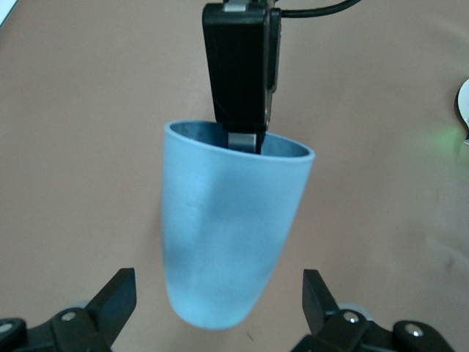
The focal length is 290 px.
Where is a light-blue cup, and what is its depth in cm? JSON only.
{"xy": [230, 202], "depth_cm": 20.2}
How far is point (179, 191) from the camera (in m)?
0.21
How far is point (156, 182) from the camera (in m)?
0.55
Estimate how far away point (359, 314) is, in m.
0.11
